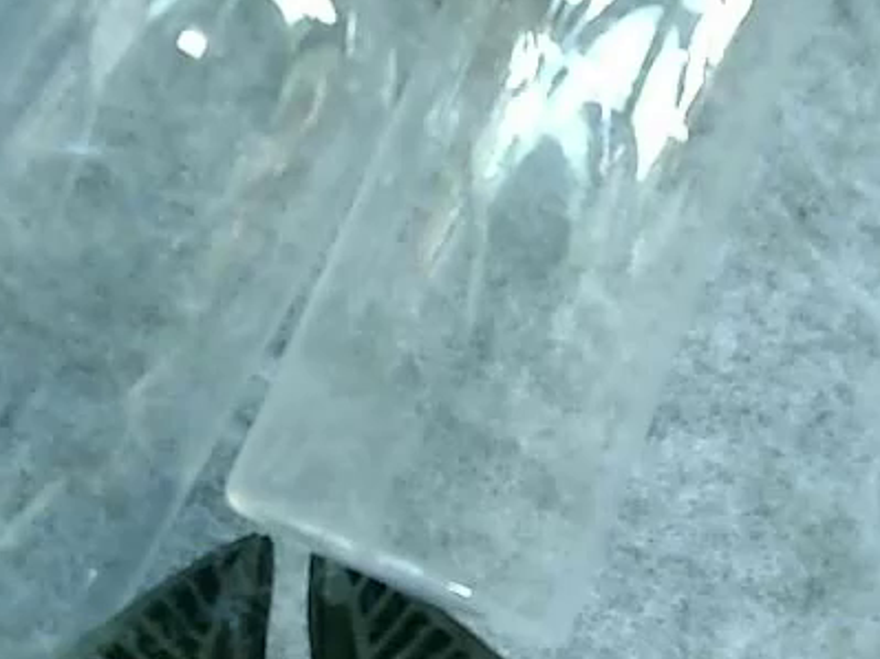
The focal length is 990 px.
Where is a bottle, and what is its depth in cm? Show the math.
Position in the image: (451, 426)
Endpoints: (385, 136), (704, 273)
Span in pixels = √((704 − 385)² + (273 − 136)²) = 347 px
True span ≈ 5.0 cm
Distance from the camera = focal length × true span / span in pixels = 990 × 5.0 / 347 = 14.3 cm
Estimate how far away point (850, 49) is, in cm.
15.1
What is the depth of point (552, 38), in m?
0.14
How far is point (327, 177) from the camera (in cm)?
13.4
